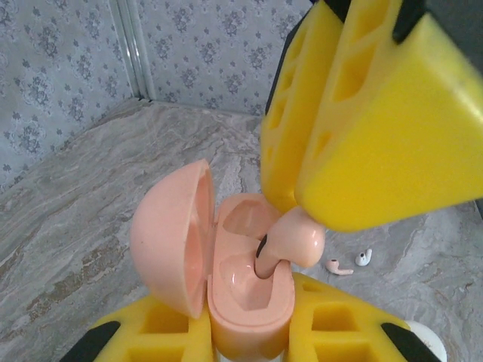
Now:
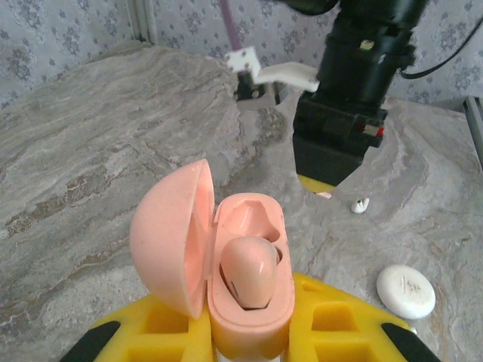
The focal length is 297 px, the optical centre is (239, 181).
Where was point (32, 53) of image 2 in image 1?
[40, 127]
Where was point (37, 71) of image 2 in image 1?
[46, 142]
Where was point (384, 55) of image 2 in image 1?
moved
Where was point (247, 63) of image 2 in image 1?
moved
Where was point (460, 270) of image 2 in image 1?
[468, 318]
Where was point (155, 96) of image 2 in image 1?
[159, 158]
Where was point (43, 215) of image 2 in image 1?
[62, 295]
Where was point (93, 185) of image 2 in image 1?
[107, 259]
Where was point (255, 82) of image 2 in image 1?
moved
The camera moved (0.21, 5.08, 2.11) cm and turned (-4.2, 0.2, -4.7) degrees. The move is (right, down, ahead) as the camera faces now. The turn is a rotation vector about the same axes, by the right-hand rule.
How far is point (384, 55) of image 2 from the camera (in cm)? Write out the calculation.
Match in image 1: it moved, so can't triangulate
Estimated depth ≈ 18.7 cm
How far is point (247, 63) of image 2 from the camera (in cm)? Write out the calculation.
Match in image 1: it moved, so can't triangulate
Estimated depth ≈ 21.2 cm
